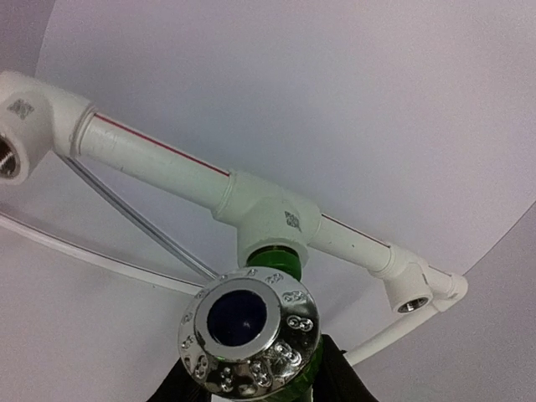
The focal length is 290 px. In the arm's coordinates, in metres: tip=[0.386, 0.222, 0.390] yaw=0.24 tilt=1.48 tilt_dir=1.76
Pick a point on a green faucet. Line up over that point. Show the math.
Green faucet: at (251, 327)
Where the gripper would land: below the image
Offset right in the image: about -0.019 m
Offset up in the image: about -0.012 m (measured in the arm's xy plane; from this camera angle, the point appears above the landing spot)
Image right, in the arm's axes = (cos(yaw), sin(yaw)) = (cos(0.24), sin(0.24)) = (0.971, 0.238)
Image up, in the arm's axes = (-sin(yaw), cos(yaw)) = (-0.238, 0.971)
Move = offset right * image right + offset up * image up = -0.019 * (0.971, 0.238) + (-0.012) * (-0.238, 0.971) = (-0.016, -0.016) m
New position = tip + move = (0.386, 0.222) + (-0.016, -0.016) = (0.370, 0.206) m
Distance to move = sqrt((-0.016)^2 + (-0.016)^2) = 0.023 m
Lined up already (within 0.02 m)? 0.023 >= 0.02, so no
